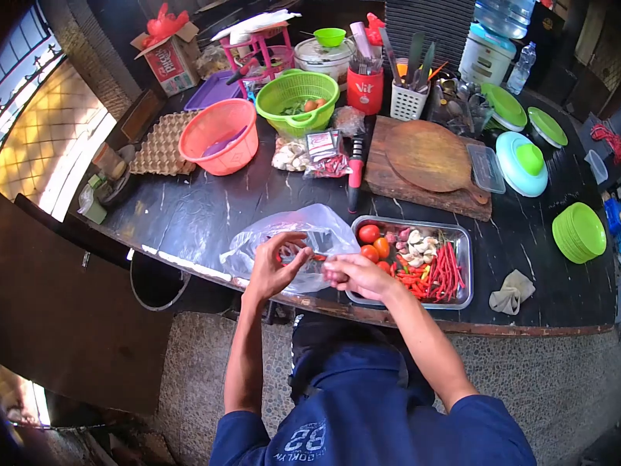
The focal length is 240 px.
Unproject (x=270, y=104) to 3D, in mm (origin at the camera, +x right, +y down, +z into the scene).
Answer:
(-141, -436, 717)

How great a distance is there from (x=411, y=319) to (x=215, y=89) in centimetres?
122.1

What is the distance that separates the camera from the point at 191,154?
688mm

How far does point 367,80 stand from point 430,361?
2.449 ft

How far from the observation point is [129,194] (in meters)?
0.762

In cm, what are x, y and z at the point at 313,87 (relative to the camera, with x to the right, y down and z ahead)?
(0.4, -50.3, 71.8)

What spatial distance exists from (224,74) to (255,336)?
3.854 ft

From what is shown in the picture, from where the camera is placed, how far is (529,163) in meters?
0.471

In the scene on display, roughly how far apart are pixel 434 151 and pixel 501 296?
1.430ft

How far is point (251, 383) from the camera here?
0.367 m

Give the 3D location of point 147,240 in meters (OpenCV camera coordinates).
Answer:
(-0.548, 0.025, 0.660)

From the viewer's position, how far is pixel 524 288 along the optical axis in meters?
0.432

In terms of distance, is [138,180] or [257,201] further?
[138,180]

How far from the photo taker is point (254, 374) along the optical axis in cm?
38.0

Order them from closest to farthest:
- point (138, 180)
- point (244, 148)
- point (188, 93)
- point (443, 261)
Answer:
point (443, 261) → point (244, 148) → point (138, 180) → point (188, 93)

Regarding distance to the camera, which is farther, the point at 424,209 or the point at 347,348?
the point at 424,209

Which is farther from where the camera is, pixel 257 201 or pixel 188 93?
pixel 188 93

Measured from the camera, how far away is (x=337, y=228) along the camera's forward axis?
1.546ft

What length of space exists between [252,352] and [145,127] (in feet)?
4.049

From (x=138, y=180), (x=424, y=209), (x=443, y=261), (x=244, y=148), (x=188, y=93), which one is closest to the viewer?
(x=443, y=261)

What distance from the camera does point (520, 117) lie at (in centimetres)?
54.8

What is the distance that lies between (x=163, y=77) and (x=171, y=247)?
978mm

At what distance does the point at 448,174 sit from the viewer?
1.777ft
